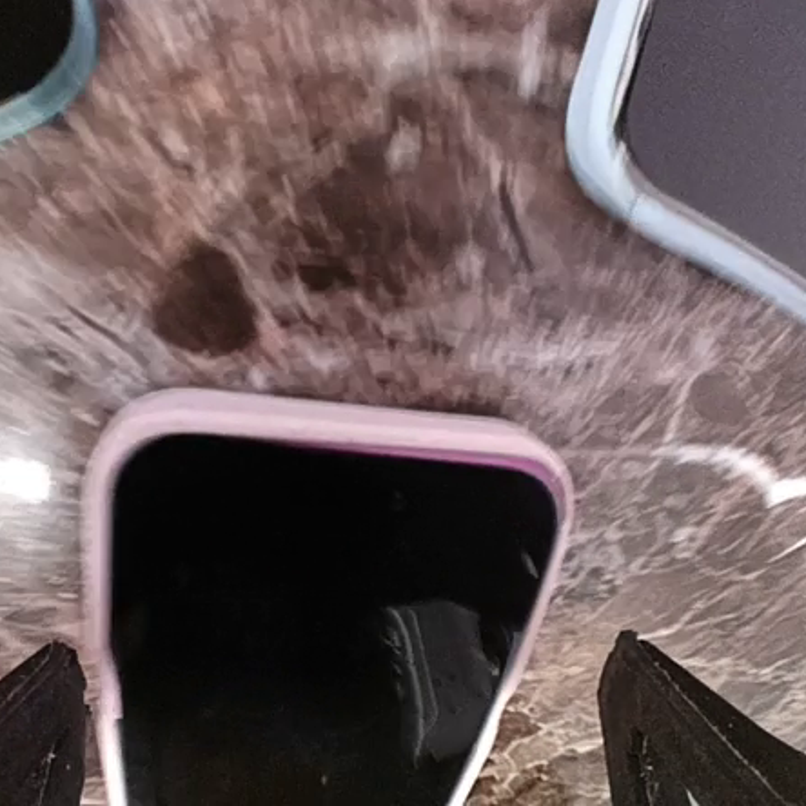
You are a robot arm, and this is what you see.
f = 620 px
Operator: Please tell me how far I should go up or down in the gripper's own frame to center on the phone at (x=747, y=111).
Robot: Up: 9.1 centimeters
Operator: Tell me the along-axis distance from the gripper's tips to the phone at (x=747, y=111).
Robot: 3.0 centimeters
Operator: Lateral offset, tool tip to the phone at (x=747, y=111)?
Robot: Right: 6.5 centimeters
